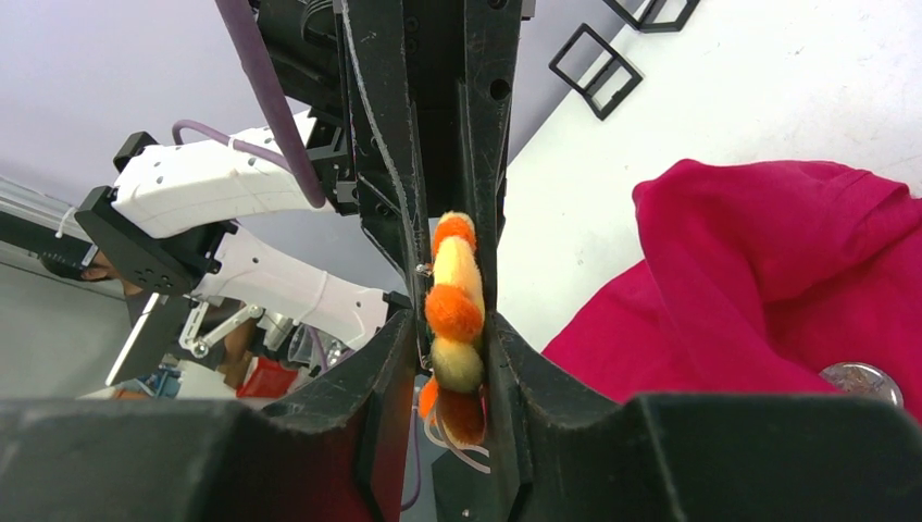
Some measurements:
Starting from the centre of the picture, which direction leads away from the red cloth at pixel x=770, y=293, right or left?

left

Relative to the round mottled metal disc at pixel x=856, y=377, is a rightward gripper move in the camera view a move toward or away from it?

toward

